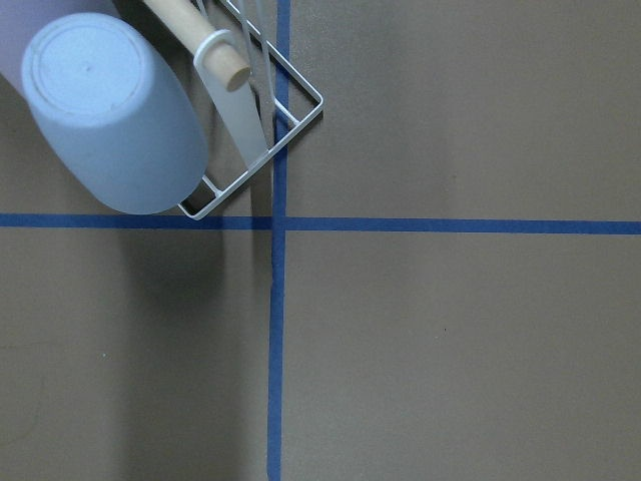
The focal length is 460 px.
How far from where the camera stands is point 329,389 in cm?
34.5

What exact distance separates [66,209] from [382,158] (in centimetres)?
24.1

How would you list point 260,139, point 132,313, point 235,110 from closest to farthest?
point 235,110 < point 260,139 < point 132,313

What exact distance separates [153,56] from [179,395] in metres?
0.241

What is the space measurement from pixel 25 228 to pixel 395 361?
0.960 feet

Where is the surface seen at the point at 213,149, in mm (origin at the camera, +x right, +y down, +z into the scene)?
(-81, -68, 352)

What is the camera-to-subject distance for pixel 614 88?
0.371 meters

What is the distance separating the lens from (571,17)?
1.224 feet

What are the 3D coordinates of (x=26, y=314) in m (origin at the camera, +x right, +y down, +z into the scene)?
(-0.216, 0.055, 0.338)

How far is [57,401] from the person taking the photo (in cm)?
33.5

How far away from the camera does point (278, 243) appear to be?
0.351 metres

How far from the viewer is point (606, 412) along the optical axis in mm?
354

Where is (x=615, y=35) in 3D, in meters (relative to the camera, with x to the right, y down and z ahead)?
(0.240, -0.165, 0.374)

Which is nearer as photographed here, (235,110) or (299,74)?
(235,110)

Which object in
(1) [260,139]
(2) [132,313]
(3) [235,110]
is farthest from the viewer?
(2) [132,313]

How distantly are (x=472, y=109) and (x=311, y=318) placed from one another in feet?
0.674

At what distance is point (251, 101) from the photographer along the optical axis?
0.243 metres

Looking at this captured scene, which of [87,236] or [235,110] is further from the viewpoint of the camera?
[87,236]

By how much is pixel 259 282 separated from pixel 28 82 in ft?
0.657

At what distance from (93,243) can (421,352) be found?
259mm

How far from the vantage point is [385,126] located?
1.181 ft

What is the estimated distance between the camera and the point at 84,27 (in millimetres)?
196

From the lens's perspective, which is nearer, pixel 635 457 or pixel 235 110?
pixel 235 110
